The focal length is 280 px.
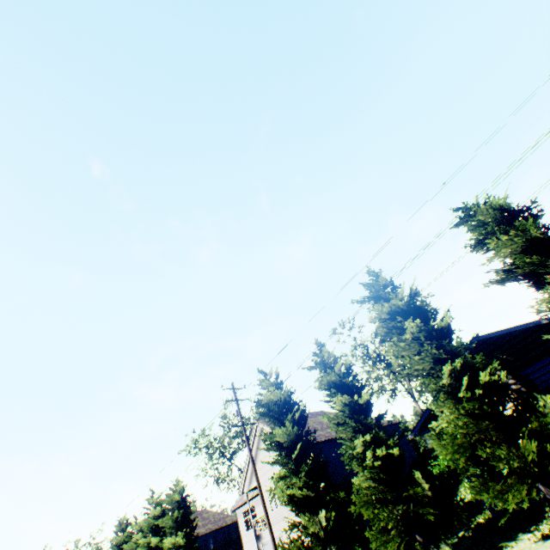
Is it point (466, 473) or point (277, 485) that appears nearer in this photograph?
point (466, 473)

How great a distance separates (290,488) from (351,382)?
7606mm

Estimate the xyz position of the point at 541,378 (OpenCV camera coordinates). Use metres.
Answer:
(12.18, 4.73, 12.55)

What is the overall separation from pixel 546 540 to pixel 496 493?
7.06ft

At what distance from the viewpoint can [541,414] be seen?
9570 mm

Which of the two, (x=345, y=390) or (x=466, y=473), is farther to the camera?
(x=345, y=390)

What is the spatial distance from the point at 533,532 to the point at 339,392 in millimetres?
8476

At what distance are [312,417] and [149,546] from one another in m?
20.3

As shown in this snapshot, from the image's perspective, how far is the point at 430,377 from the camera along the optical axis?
12.2 meters

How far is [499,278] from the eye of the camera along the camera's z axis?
11.5 meters

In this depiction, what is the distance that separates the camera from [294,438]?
1725 centimetres

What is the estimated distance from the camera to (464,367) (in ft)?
37.4

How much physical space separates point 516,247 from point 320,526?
52.3 ft

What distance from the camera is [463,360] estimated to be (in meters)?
11.2

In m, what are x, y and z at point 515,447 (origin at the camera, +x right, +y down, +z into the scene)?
(8.32, 5.97, 9.52)

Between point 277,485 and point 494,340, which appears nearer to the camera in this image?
point 494,340

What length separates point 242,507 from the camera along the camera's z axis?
3356 centimetres

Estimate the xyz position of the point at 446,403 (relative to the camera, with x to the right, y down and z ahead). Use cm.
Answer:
(718, 538, 1152)

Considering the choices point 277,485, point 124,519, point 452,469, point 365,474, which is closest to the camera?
point 365,474

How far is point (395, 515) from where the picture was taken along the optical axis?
11414 mm

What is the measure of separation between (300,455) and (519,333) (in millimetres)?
13926

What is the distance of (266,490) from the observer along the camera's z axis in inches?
663

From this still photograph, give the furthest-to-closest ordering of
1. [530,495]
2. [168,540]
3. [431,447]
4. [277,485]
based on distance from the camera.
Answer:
[431,447]
[168,540]
[277,485]
[530,495]
